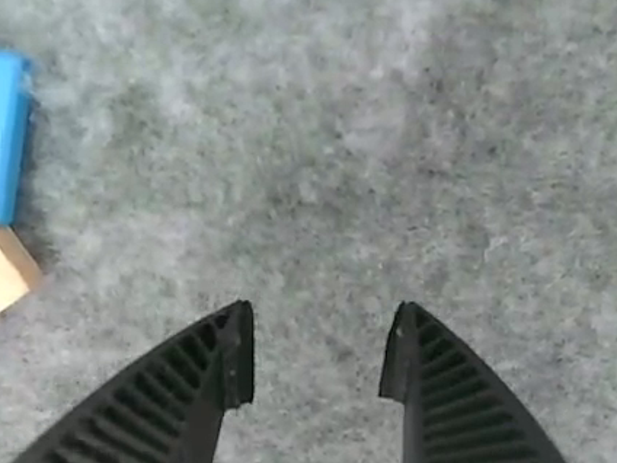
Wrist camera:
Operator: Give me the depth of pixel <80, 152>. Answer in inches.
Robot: 5.4
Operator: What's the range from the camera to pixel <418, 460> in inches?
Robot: 3.6
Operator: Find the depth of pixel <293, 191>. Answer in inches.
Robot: 5.5
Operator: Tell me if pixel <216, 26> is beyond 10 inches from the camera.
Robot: no
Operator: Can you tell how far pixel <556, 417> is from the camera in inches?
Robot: 6.1
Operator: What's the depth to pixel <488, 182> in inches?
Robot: 5.7
